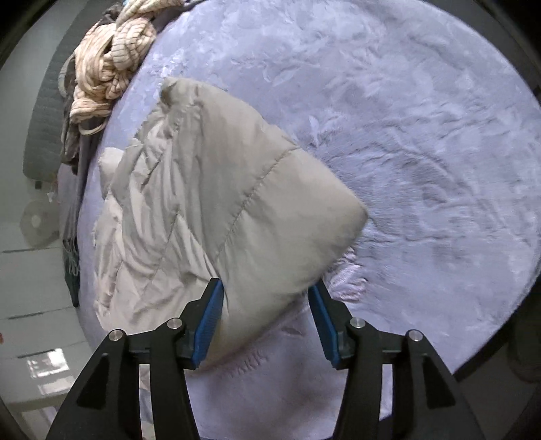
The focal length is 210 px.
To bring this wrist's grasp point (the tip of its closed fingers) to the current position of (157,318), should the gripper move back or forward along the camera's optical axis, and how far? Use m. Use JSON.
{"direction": "forward", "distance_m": 0.032}

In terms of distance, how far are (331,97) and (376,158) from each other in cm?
7.4

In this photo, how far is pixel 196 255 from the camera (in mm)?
137

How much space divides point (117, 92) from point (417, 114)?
74.4cm

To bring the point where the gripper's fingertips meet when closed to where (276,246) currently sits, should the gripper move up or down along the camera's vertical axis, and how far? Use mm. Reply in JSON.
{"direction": "up", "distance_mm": 29}

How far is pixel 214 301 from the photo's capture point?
10.3 centimetres

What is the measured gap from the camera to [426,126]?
0.113 meters

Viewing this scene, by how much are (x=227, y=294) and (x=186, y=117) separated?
139mm

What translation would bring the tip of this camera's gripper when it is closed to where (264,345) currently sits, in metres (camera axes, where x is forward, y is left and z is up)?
(0.039, 0.003, -0.065)

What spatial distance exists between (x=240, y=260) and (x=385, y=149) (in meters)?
0.133

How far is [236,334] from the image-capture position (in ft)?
0.407

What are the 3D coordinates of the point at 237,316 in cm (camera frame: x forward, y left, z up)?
(11.9, 1.7, -5.1)

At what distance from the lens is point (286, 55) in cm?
17.9

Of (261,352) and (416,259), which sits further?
(261,352)

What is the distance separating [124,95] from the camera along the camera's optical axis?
431mm

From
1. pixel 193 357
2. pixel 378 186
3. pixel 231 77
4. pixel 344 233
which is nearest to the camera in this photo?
pixel 193 357

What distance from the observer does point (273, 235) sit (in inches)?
4.27

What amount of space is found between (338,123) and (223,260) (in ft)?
0.461

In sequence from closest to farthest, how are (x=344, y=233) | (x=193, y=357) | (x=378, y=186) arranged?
(x=193, y=357)
(x=344, y=233)
(x=378, y=186)

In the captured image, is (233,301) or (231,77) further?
(231,77)

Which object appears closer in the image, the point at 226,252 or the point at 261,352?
the point at 226,252

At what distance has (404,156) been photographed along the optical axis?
0.407 ft

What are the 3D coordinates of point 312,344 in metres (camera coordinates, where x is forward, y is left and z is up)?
(0.148, -0.037, -0.090)

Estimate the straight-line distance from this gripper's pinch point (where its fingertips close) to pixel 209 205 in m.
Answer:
0.066

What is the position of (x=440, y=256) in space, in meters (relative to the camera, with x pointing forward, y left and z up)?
(0.106, -0.120, -0.017)

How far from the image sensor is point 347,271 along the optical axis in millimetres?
139
